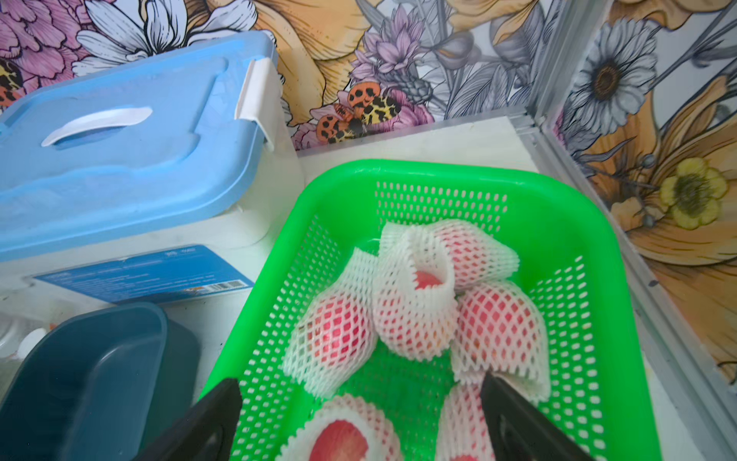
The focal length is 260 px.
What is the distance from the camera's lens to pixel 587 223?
7.88 inches

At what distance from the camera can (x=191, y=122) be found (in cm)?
21.9

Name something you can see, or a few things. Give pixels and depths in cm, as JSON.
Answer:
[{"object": "green lattice basket", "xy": [566, 223], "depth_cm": 21.0}]

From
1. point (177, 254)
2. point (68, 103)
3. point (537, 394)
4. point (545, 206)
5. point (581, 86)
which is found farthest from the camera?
point (581, 86)

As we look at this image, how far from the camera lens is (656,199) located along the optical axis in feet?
0.949

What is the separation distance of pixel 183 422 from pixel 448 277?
0.146m

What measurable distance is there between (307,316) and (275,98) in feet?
0.636

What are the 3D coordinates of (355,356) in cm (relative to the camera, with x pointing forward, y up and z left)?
(22.3, -9.3, 0.5)

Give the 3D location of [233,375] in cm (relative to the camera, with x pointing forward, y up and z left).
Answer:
(19.4, -9.4, 9.6)

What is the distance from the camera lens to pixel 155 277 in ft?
0.919

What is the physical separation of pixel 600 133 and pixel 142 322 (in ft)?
2.074

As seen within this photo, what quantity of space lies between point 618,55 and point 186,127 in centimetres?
48.7

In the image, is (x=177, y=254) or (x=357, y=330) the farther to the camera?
(x=177, y=254)

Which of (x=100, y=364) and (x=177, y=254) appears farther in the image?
(x=100, y=364)

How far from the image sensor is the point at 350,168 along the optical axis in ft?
0.904

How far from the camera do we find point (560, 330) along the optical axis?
201 millimetres

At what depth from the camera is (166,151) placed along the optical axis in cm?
20.3

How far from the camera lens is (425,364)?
0.253 m
